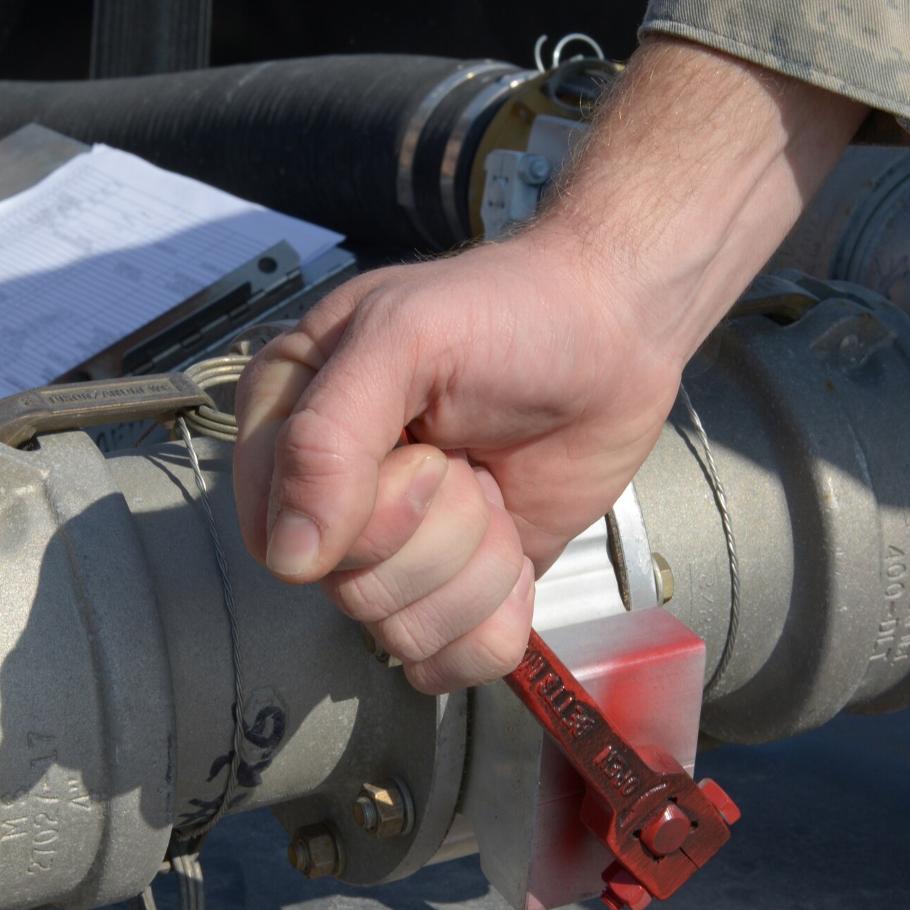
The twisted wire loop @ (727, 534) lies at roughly 0.82 metres from the camera.
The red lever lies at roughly 0.74 metres from the camera.
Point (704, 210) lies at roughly 0.73 metres from the camera.
